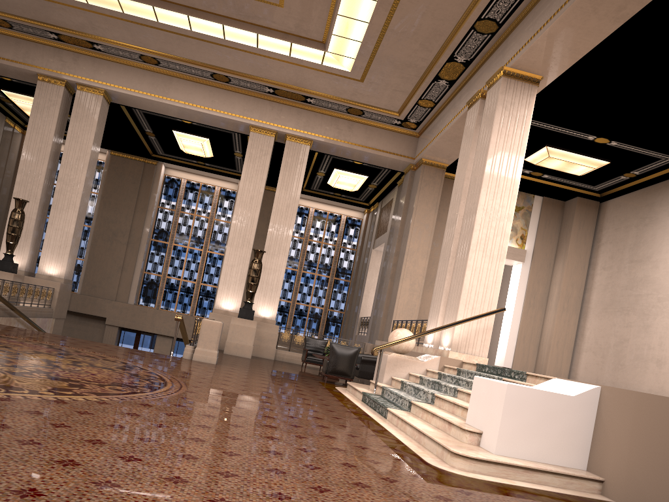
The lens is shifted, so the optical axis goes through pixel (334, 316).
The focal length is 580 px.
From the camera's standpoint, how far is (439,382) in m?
8.52

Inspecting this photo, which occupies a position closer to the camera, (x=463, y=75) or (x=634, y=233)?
(x=463, y=75)

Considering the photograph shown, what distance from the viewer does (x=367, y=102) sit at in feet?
51.0

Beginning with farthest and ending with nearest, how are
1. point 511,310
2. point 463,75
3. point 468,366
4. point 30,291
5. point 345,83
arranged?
point 511,310 → point 345,83 → point 30,291 → point 463,75 → point 468,366

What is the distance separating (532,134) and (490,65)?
2.63 m

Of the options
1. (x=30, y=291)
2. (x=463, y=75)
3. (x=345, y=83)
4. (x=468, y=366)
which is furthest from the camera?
(x=345, y=83)

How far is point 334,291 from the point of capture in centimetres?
2398

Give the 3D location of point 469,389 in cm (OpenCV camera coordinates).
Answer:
(183, 99, 781)

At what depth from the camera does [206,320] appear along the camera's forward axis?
35.6ft

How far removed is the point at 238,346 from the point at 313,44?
734cm

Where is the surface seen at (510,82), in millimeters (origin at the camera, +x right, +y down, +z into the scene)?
(3216, -4279, 10513)

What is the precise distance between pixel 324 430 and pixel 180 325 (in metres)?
6.41

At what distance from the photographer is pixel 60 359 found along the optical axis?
725 cm

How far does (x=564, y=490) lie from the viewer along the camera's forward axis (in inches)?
197

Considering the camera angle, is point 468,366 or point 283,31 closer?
point 468,366

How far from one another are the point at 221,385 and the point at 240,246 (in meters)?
8.99

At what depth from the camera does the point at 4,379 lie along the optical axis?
5113 mm

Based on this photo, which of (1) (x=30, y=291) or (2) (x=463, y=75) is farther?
(1) (x=30, y=291)

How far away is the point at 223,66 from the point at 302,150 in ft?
9.91

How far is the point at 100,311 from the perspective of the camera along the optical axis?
21.8m

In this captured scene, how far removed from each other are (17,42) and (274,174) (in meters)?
8.72

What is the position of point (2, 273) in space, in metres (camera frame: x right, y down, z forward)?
(-7.99, -1.05, 13.84)

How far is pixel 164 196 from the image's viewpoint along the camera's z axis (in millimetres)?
23078
